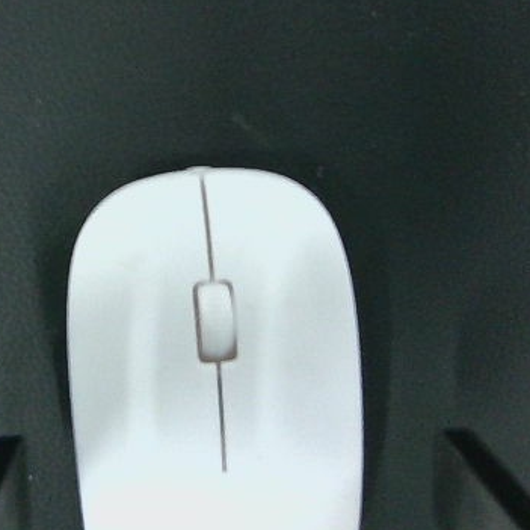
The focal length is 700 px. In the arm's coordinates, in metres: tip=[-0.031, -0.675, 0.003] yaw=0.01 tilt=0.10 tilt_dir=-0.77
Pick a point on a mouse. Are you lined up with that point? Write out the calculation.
Mouse: at (213, 343)
Where the gripper would land: (226, 452)
Gap right in the picture ≈ -0.005 m
Gap up in the picture ≈ 0.034 m
Picture right, in the arm's axes = (cos(yaw), sin(yaw)) = (cos(0.01), sin(0.01)) = (1.000, 0.010)
Picture up, in the arm's axes = (-sin(yaw), cos(yaw)) = (-0.010, 1.000)
Move = gap right * picture right + gap up * picture up = -0.005 * (1.000, 0.010) + 0.034 * (-0.010, 1.000) = (-0.005, 0.034) m
New position = tip + move = (-0.031, -0.675) + (-0.005, 0.034) = (-0.036, -0.641) m
Length of the move = sqrt((-0.005)^2 + 0.034^2) = 0.034 m
Lined up (within 0.02 m)? 0.034 >= 0.02, so no
